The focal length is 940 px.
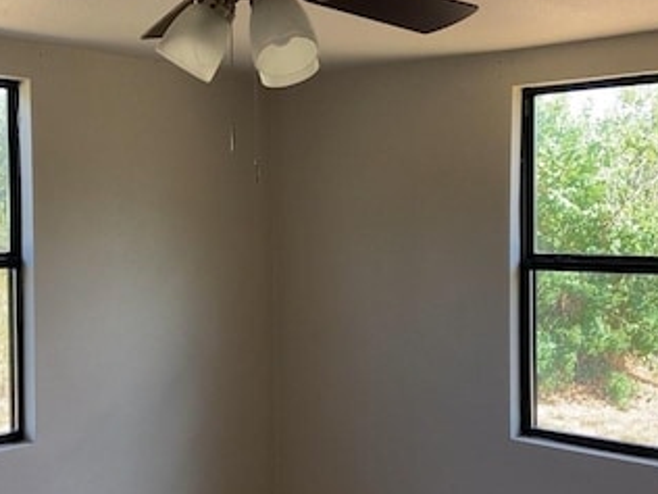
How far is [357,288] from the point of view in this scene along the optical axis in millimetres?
3987

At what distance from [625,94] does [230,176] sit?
1631mm

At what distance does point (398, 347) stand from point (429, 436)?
38 centimetres

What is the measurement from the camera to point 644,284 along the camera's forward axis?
3.30 m

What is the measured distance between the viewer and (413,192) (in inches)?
150

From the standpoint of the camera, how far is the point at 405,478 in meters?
3.85

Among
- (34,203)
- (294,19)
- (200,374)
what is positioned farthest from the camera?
(200,374)

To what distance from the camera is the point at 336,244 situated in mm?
4049

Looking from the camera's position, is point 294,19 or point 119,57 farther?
point 119,57

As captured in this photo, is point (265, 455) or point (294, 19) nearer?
point (294, 19)

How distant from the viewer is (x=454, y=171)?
12.1ft

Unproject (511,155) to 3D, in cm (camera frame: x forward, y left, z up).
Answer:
(355, -67, 34)

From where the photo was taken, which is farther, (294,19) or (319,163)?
(319,163)

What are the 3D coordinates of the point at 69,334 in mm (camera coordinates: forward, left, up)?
(3422, 963, -325)

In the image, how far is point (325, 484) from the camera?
4.11 metres

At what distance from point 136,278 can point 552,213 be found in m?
1.60

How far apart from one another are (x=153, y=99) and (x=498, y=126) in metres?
1.34

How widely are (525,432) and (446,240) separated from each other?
30.9 inches

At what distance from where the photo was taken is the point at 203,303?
3.94 m

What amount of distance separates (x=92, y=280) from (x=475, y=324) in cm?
147

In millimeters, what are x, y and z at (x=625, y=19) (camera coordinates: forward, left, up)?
(2997, -908, 697)

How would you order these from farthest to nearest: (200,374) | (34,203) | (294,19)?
(200,374) → (34,203) → (294,19)

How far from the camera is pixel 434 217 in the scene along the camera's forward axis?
3743mm
